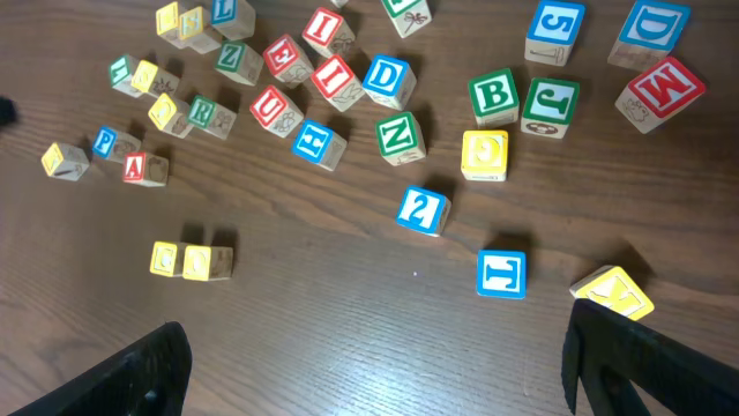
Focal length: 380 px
[request] To stop the yellow cube at (486, 143) from being pushed sideways into the blue-edged cube at (319, 146), which side of the yellow cube at (486, 143) should a stopper go on, right or left, as the camera sees it?
[reply] Left.
[request] After applying np.flipud to the image, which would appear lower, the yellow cube at (486, 143) or the blue-faced cube at (501, 265)?
[reply] The yellow cube.
[request] After rotating the image 180 degrees, does the blue-edged cube at (319, 146) appear to the left of the yellow cube at (486, 143)?
[reply] No.
[request] Which of the blue-faced cube at (501, 265) or the blue-edged cube at (319, 146) would a wiper moving downward from the image's top border reach sooner?
[reply] The blue-edged cube.
